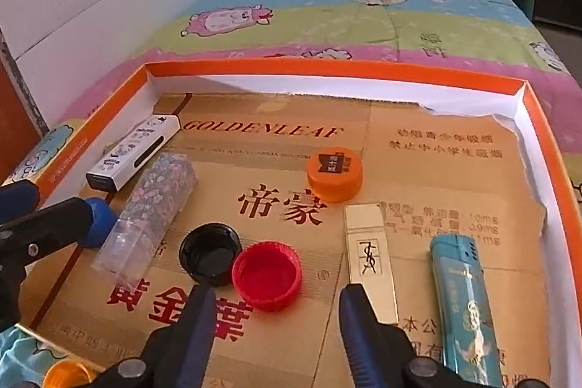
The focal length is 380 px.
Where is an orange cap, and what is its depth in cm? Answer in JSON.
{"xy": [335, 174], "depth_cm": 19.4}
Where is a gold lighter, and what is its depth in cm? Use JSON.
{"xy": [370, 260], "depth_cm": 15.4}
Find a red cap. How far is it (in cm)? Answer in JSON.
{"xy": [268, 275], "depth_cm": 17.2}
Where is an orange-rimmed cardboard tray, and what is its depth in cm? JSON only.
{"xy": [558, 185], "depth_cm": 16.0}
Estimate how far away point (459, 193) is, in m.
0.192
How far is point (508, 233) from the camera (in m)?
0.170
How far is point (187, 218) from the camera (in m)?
0.206
